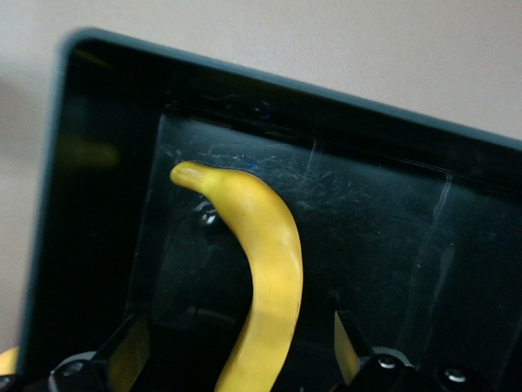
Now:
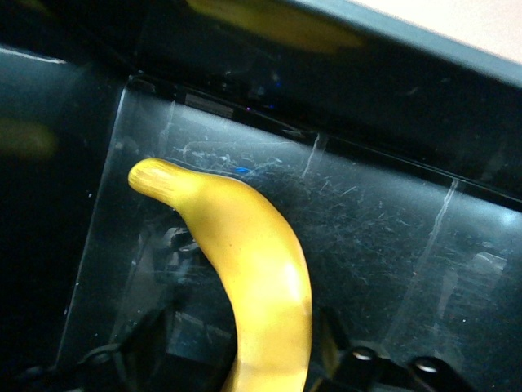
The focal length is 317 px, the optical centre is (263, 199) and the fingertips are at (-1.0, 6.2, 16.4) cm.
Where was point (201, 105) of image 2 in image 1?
[218, 121]
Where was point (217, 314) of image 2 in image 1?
[237, 270]
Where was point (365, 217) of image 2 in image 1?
[339, 193]
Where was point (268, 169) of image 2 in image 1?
[267, 163]
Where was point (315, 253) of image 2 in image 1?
[304, 222]
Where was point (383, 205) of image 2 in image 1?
[351, 184]
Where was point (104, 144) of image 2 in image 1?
[151, 154]
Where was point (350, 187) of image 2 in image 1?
[326, 172]
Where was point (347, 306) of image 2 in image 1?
[331, 260]
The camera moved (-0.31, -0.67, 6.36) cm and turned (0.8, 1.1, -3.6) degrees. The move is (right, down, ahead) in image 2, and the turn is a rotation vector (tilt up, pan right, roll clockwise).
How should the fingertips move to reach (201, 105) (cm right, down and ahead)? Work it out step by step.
Match in image 1: (218, 121)
Lens distortion: small
With the camera's turn undone = (218, 121) rotated by (-0.8, -1.1, 3.6) degrees = (217, 123)
Disparity in y = 123 - 105 = 18 px
Pixels from centre = 123 - 199 = -76 px
Depth = (focal length · move down - pixels from centre · move ahead) / disparity = (317 · (-0.67) - (-76) · 6.36) / 18 = (-212.39 - (-483.36)) / 18 = 270.97 / 18 = 15.1 cm
Right of the camera = (x - centre x) · depth / focal length = (201 - 263) · 15.1 / 317 = -3.0 cm
Down from the camera = (y - centre y) · depth / focal length = (105 - 199) · 15.1 / 317 = -4.5 cm
From the fingertips = (right, down, depth) - fingertips = (-3.0, -4.5, 15.1) - (-1.0, 6.2, 16.4) = (-2.0, -10.7, -1.3) cm
Between the fingers? no
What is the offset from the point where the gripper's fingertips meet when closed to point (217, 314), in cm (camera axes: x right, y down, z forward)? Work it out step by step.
Match in image 1: (237, 270)
Lens distortion: small
With the camera's turn undone = (237, 270) rotated by (-0.8, -1.1, 3.6) degrees = (226, 273)
Disparity in y = 273 - 314 = -41 px
Pixels from centre = 273 - 199 = 74 px
Depth = (focal length · move down - pixels from centre · move ahead) / disparity = (317 · (-0.67) - 74 · 6.36) / (-41) = (-212.39 - 470.64) / (-41) = -683.03 / (-41) = 16.7 cm
Right of the camera = (x - centre x) · depth / focal length = (217 - 263) · 16.7 / 317 = -2.4 cm
Down from the camera = (y - centre y) · depth / focal length = (314 - 199) · 16.7 / 317 = 6.1 cm
From the fingertips = (right, down, depth) - fingertips = (-2.4, 6.1, 16.7) - (-1.0, 6.2, 16.4) = (-1.4, -0.1, 0.3) cm
Between the fingers? yes
